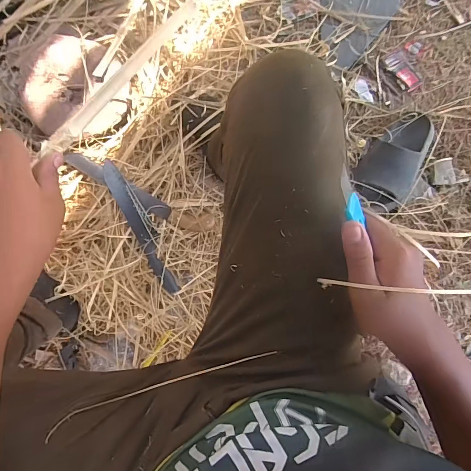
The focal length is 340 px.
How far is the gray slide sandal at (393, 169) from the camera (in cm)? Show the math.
Opposite edges: (428, 117), (368, 204)
Real size ≈ 22.7 cm
Size in pixels = √((428 - 368)² + (204 - 117)²) = 106 px
Distance = focal length · real size / size in pixels = 340 · 22.7 / 106 = 72.8 cm
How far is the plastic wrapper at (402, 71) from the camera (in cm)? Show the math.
Opposite edges: (390, 53), (414, 90)
Real size ≈ 10.7 cm
Size in pixels = √((414 - 390)² + (90 - 53)²) = 44 px
Distance = focal length · real size / size in pixels = 340 · 10.7 / 44 = 82.7 cm
